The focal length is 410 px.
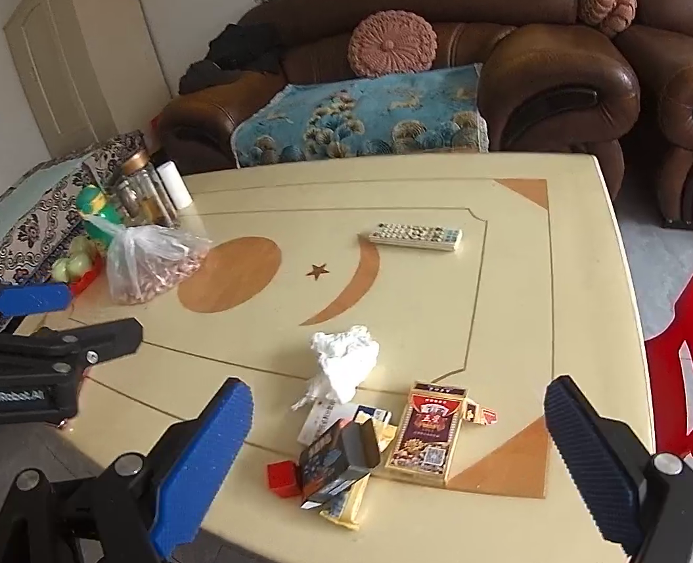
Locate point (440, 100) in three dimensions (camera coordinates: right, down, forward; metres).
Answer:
(0.286, -0.574, 1.163)

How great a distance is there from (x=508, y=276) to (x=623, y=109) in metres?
0.794

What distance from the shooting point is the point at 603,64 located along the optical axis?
82.2 cm

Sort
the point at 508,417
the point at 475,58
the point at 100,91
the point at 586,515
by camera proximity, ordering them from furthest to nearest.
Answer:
the point at 100,91, the point at 475,58, the point at 508,417, the point at 586,515

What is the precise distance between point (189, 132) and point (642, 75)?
1.758 m

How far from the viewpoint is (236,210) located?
85.6cm

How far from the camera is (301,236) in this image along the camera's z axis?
0.711m

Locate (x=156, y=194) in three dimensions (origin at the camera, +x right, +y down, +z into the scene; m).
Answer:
(-0.432, -0.191, 0.825)

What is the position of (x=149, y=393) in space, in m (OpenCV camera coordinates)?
(-0.293, 0.163, 0.527)

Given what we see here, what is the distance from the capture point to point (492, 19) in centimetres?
130.1

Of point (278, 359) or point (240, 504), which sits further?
point (278, 359)

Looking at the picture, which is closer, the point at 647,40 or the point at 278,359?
the point at 278,359

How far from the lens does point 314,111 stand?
1344mm

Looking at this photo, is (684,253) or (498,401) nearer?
(498,401)

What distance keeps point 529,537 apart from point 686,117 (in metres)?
1.175

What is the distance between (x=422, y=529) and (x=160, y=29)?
3054 millimetres

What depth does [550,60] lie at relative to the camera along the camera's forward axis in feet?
2.908

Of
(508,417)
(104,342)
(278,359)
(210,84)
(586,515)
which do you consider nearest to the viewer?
(104,342)

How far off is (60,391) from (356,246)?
550 mm

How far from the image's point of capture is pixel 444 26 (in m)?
1.383

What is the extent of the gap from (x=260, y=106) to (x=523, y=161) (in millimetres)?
1250

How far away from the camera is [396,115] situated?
1185 millimetres

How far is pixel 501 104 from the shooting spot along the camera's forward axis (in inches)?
40.51
